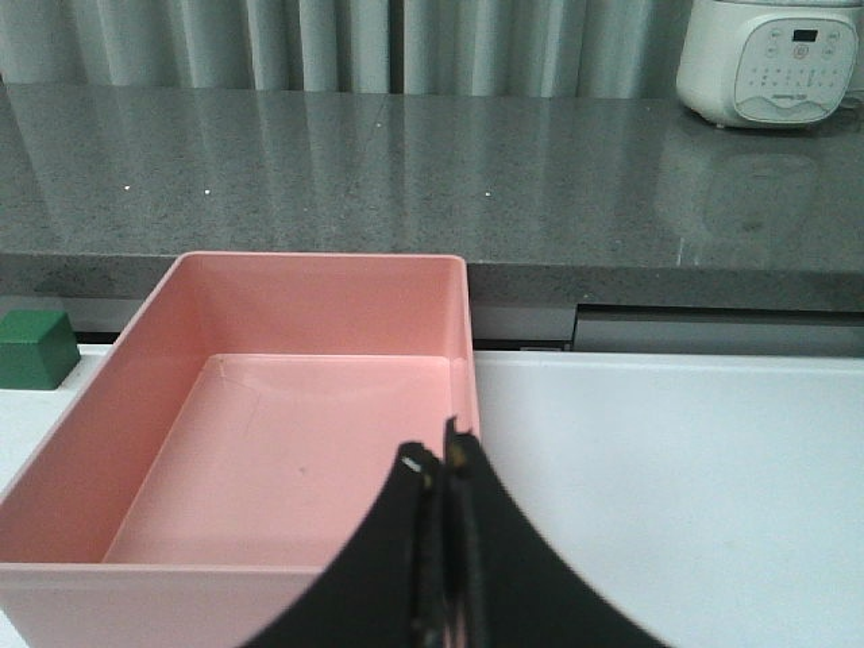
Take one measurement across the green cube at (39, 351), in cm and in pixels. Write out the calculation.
True size: about 6.7 cm
Opposite edges: (39, 311), (39, 389)
Size in the image = 389 - 311 = 78 px
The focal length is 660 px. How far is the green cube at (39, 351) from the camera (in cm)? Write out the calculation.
Distance = focal length * true size / size in the image = 660 * 6.7 / 78 = 56.7 cm
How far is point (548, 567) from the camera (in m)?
0.075
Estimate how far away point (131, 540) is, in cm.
42.7
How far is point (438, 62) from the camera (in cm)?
113.2
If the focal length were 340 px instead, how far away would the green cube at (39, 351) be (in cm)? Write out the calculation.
Distance = focal length * true size / size in the image = 340 * 6.7 / 78 = 29.2 cm
